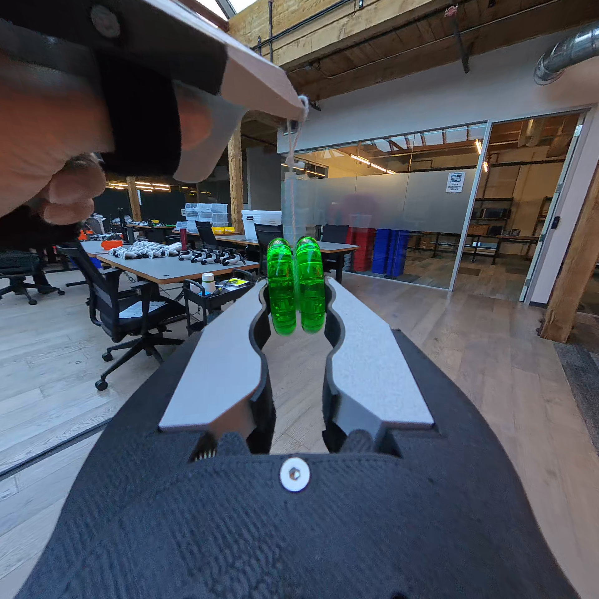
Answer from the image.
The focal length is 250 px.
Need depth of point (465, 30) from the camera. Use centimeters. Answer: Approx. 324.3 cm.
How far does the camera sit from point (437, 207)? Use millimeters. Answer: Approx. 4010 mm.
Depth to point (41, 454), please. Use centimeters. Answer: Approx. 120.6 cm.
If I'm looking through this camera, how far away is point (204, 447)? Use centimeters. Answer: Approx. 6.1 cm.
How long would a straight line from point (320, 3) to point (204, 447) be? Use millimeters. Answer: Approx. 4811 mm.
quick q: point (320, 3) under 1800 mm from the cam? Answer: No.
